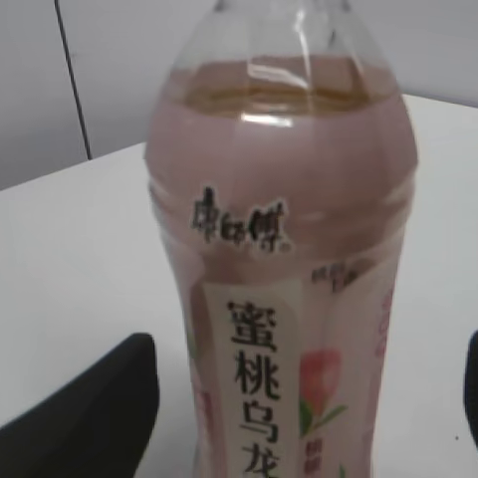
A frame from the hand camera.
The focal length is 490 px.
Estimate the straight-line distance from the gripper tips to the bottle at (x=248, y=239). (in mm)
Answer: 43 millimeters.
